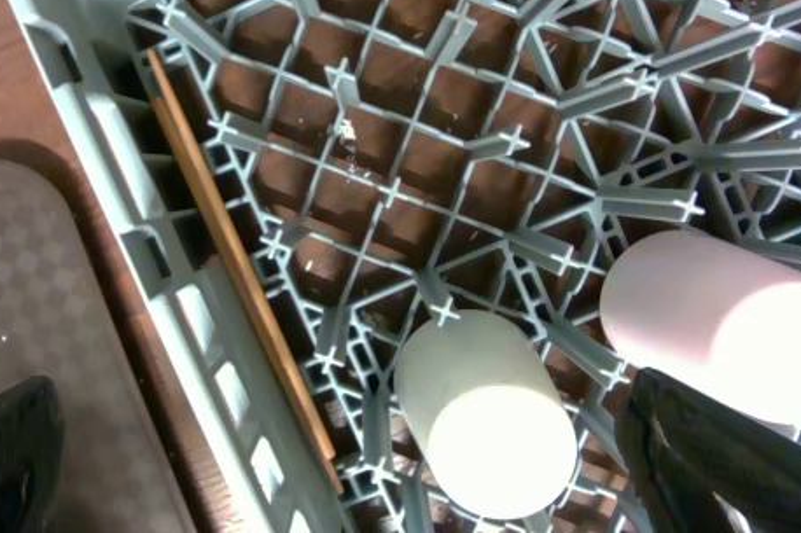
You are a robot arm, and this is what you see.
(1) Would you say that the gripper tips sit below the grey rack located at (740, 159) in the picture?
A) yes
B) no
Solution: A
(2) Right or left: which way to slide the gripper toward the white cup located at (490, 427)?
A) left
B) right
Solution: B
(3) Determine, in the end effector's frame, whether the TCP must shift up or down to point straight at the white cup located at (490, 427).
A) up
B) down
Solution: B
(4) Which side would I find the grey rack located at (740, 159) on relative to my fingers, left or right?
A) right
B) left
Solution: A
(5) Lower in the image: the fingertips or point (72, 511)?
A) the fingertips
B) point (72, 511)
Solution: B
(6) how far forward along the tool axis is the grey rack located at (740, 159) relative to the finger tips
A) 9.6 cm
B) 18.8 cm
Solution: B
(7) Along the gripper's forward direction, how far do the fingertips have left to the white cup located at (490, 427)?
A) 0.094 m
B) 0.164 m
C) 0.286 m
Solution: A
